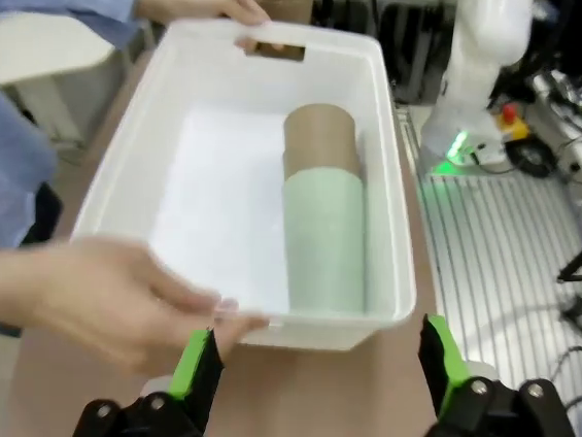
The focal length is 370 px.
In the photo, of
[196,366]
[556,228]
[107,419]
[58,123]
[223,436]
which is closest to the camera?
[107,419]

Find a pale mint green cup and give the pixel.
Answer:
(322,240)

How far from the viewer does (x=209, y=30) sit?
1.356 feet

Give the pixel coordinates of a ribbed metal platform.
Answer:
(507, 246)

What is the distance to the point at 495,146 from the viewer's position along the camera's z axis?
806 mm

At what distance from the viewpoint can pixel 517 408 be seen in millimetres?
83

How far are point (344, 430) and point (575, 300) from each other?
540mm

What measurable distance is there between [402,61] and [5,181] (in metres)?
2.119

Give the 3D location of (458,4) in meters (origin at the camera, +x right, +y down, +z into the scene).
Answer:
(0.338, -0.426, 0.608)

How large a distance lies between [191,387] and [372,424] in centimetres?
37.2

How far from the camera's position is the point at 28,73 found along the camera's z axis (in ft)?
2.935

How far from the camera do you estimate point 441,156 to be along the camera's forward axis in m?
0.835

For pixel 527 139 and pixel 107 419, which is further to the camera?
pixel 527 139

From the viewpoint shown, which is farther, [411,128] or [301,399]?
[411,128]

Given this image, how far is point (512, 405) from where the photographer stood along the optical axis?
8.5 cm

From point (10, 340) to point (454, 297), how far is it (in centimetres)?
173.7

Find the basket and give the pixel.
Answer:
(120, 173)

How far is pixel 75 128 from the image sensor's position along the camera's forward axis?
6.217ft

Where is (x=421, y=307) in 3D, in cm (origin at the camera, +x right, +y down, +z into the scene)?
(18.0, 12.2, 48.2)

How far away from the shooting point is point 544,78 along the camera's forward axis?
922 mm
